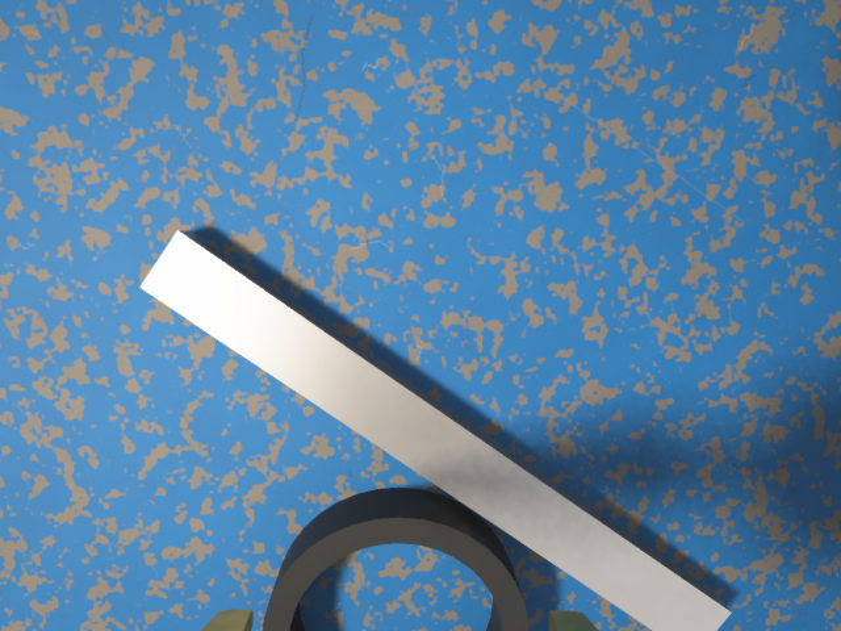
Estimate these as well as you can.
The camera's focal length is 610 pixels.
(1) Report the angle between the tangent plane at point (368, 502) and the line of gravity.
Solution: about 0°
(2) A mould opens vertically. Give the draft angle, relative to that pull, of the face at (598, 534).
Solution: about 90°
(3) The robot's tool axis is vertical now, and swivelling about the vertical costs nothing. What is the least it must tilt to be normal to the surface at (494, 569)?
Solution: about 1°
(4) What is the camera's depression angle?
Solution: about 81°
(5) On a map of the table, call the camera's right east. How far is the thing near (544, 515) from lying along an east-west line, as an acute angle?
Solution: about 36°
